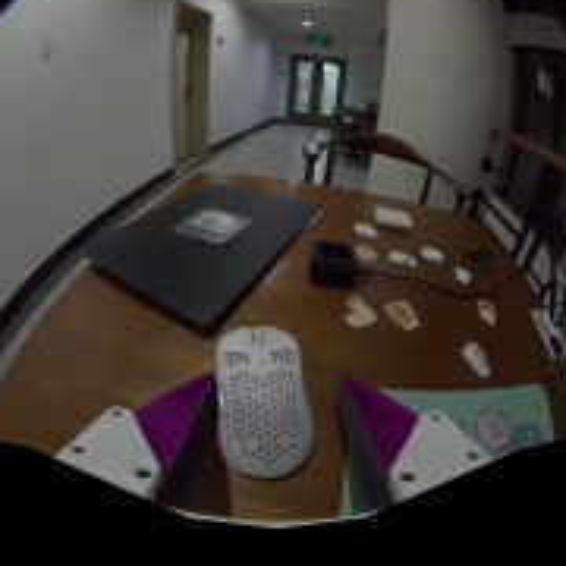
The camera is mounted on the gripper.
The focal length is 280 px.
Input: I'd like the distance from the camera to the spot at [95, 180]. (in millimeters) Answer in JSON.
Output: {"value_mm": 1605}
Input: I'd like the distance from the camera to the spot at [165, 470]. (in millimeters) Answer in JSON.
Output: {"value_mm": 72}
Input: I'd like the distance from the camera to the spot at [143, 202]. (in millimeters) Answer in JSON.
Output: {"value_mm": 2265}
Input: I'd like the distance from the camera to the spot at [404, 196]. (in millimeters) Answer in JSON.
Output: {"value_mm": 1564}
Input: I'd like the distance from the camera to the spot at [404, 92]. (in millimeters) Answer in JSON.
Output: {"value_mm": 1161}
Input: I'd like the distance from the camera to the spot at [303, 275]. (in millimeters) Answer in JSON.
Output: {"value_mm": 323}
